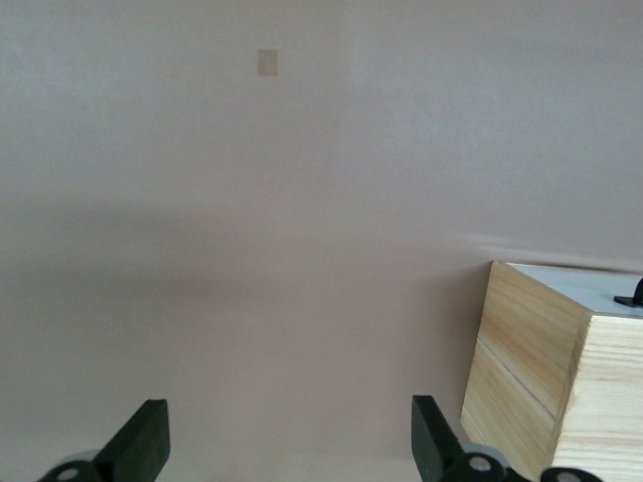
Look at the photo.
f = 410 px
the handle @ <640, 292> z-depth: 42.4cm.
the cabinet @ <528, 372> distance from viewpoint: 45.7cm.
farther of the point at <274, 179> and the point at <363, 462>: The point at <363, 462>.
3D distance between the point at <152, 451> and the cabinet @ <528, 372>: 43.9cm.
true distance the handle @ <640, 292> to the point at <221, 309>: 49.4cm.
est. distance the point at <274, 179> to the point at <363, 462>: 46.6cm.
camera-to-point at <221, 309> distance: 57.4cm.
